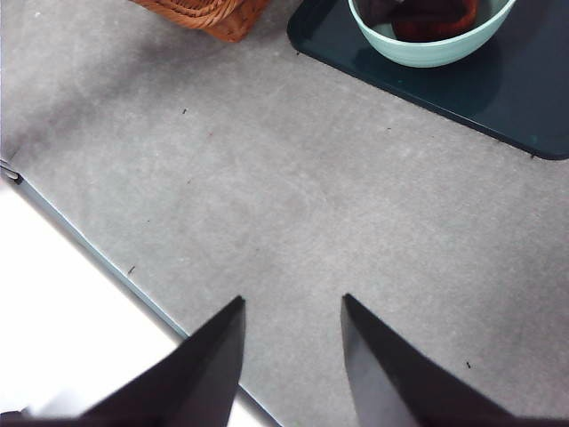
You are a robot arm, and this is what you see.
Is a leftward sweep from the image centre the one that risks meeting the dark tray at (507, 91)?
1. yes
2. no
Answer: 2. no
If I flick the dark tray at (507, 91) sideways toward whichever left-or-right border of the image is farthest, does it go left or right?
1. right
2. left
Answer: 2. left
